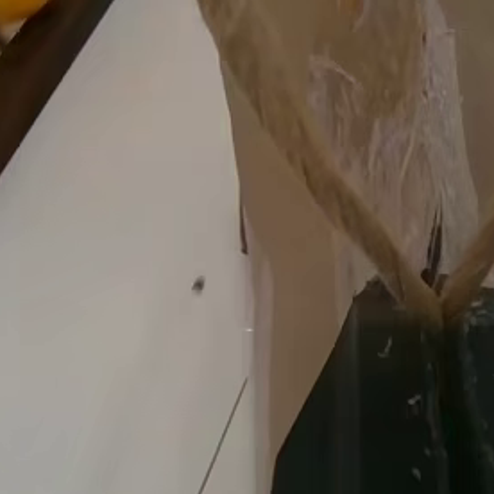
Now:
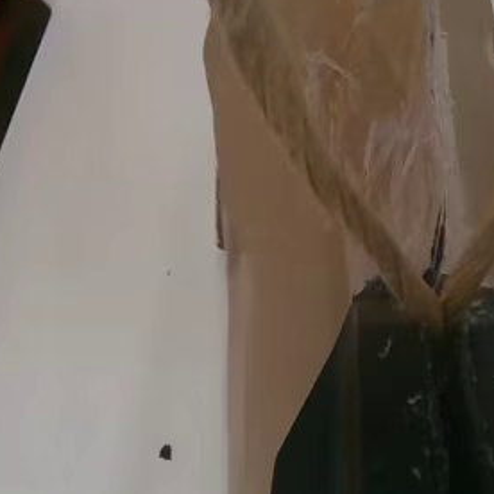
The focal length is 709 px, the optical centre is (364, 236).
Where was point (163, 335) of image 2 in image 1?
[209, 202]
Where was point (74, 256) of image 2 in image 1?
[139, 133]
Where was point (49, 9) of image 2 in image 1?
out of view
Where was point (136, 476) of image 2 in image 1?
[168, 304]
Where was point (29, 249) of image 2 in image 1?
[99, 123]
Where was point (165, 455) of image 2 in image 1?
[196, 291]
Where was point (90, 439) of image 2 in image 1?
[131, 272]
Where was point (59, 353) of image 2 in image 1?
[114, 204]
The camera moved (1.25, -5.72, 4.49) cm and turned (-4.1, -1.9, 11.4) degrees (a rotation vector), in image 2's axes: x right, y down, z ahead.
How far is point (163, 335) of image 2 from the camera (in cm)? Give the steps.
Same point in image 1: (209, 202)
Lens distortion: small
Corrected for the turn = (209, 202) rotated by (4.1, 1.9, -11.4) degrees = (224, 181)
Disparity in y = 181 - 335 = -154 px
Pixels from centre = 181 - 236 = -55 px
Depth = (focal length * move down - pixels from centre * move ahead) / disparity = (709 * (-5.72) - (-55) * 4.49) / (-154) = (-4055.48 - (-246.95)) / (-154) = -3808.53 / (-154) = 24.7 cm
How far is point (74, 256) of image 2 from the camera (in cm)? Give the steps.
Same point in image 1: (139, 133)
Lens distortion: small
Corrected for the turn = (139, 133) rotated by (4.1, 1.9, -11.4) degrees = (141, 127)
Disparity in y = 127 - 256 = -129 px
Pixels from centre = 127 - 236 = -109 px
Depth = (focal length * move down - pixels from centre * move ahead) / disparity = (709 * (-5.72) - (-109) * 4.49) / (-129) = (-4055.48 - (-489.41)) / (-129) = -3566.07 / (-129) = 27.6 cm
